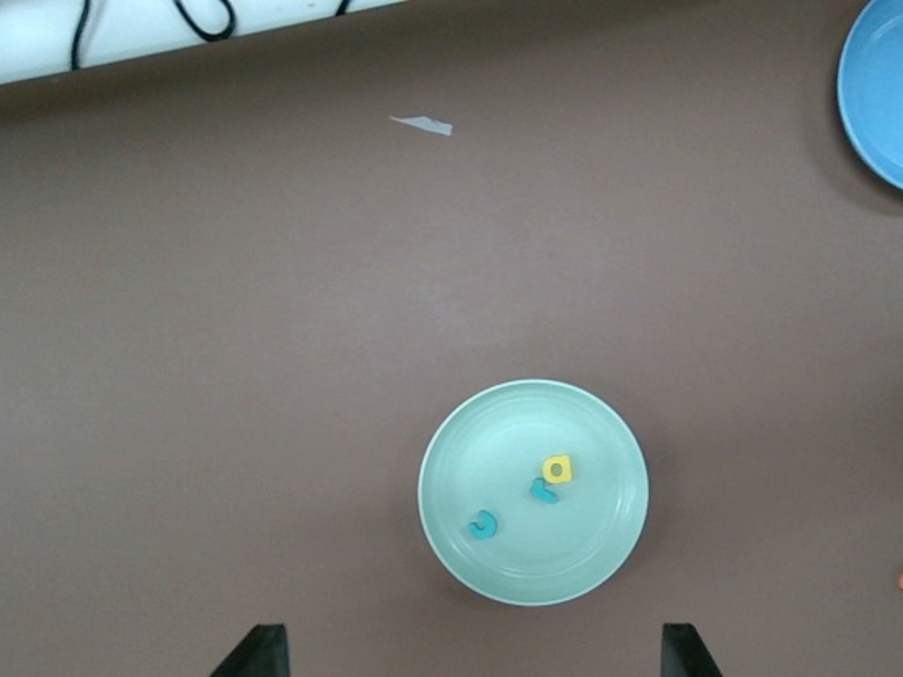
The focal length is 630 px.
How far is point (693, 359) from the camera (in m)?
0.57
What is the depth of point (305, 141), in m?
0.54
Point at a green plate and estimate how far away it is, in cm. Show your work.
Pixel: (553, 550)
Endpoints: (419, 492), (647, 492)
Apparent size = 647 − 419 = 228 px
Real size ≈ 19.6 cm
Depth = focal length × real size / apparent size = 630 × 19.6 / 228 = 54.2 cm
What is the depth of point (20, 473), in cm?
55.1
